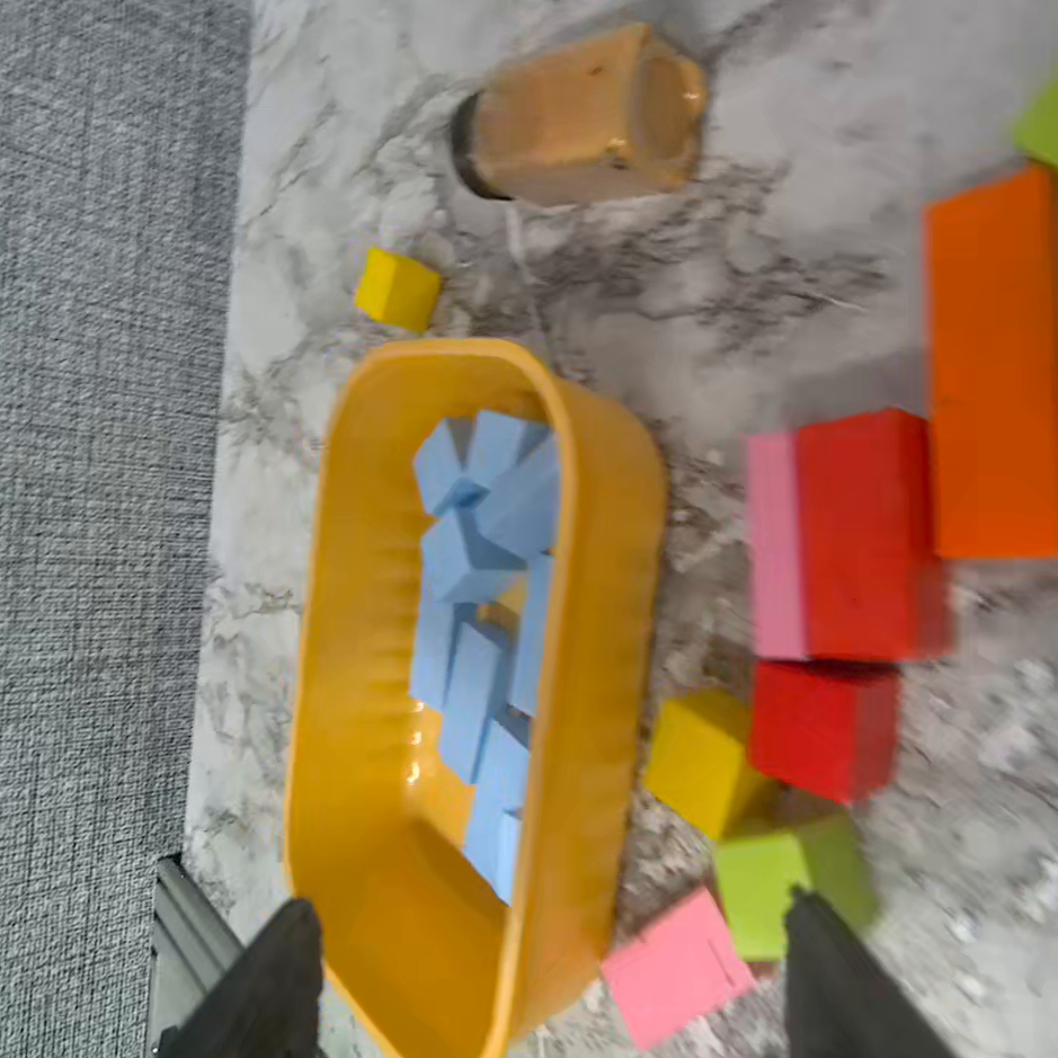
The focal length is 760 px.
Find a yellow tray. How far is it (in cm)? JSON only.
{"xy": [450, 967], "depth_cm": 31.5}
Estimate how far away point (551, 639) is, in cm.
22.8
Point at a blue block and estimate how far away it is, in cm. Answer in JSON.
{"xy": [442, 455], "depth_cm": 33.6}
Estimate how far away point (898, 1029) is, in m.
0.072
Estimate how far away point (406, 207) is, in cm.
43.8
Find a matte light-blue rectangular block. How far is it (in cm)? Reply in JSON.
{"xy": [480, 681], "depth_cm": 33.0}
